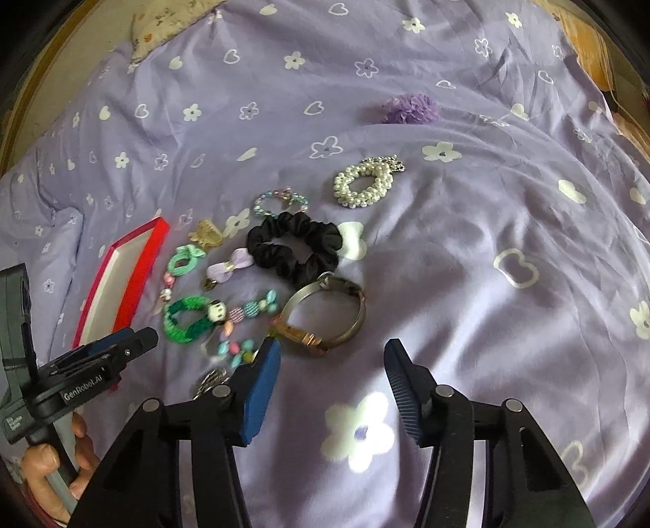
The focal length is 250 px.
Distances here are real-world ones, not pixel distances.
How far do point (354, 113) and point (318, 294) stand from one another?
304mm

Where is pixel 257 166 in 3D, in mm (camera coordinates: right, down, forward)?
(-104, -161, 322)

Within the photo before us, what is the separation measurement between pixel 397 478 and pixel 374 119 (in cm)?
39.4

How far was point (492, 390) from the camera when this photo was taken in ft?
0.355

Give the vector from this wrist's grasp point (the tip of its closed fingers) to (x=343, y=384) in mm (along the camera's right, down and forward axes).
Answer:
(6, 22, 1)

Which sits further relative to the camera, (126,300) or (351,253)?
(126,300)

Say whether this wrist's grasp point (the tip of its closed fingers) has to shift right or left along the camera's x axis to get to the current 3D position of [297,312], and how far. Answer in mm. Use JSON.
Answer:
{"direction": "left", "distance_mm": 25}

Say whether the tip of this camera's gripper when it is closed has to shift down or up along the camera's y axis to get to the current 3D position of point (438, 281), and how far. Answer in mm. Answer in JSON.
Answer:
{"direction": "up", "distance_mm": 35}

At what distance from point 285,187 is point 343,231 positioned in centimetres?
10.9

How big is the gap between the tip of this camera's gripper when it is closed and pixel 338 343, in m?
0.024

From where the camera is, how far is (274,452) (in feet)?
0.400

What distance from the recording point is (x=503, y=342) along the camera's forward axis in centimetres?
11.7

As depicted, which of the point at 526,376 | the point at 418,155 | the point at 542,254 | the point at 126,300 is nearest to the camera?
the point at 526,376

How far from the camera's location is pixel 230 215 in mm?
289

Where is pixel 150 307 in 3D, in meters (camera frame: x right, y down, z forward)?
(-0.237, 0.038, 0.266)

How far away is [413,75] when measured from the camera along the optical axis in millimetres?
327

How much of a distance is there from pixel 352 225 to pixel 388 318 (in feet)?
0.314

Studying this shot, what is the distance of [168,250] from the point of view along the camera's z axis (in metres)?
0.320

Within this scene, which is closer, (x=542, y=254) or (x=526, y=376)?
(x=526, y=376)

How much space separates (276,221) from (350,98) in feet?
0.952

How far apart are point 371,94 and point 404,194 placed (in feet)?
0.857

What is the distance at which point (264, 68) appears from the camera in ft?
1.178

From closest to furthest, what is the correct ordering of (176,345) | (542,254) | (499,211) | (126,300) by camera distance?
(542,254)
(499,211)
(176,345)
(126,300)

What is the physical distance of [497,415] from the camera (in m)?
0.064

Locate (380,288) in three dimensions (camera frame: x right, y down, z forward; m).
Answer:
(0.034, 0.006, 0.169)

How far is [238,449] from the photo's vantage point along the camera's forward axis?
0.128 m

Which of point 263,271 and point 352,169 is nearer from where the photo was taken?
point 263,271
